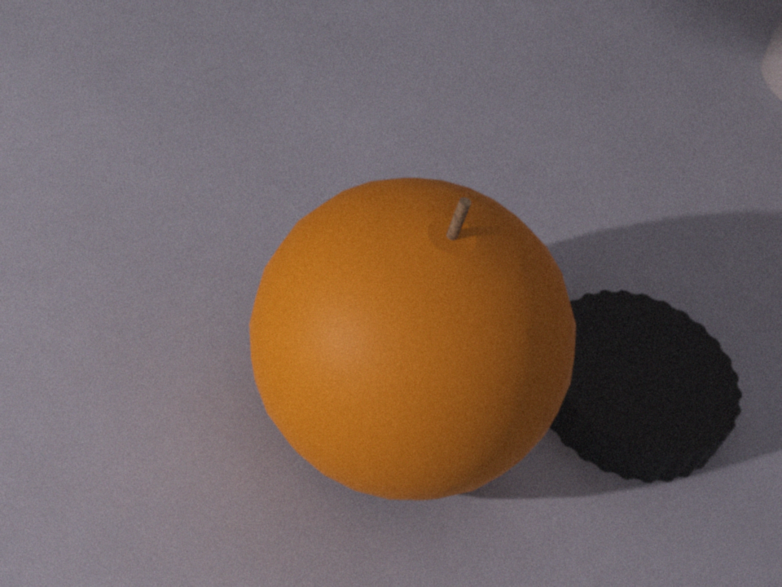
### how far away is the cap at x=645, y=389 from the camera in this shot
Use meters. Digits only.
0.318

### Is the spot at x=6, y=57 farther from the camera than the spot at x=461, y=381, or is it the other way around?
spot at x=6, y=57

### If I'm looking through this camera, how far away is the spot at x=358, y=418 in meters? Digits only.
0.251

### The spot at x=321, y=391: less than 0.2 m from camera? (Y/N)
N

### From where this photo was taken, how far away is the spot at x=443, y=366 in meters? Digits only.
0.247

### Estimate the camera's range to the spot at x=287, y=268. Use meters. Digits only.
0.263

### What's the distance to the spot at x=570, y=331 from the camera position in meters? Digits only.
0.270

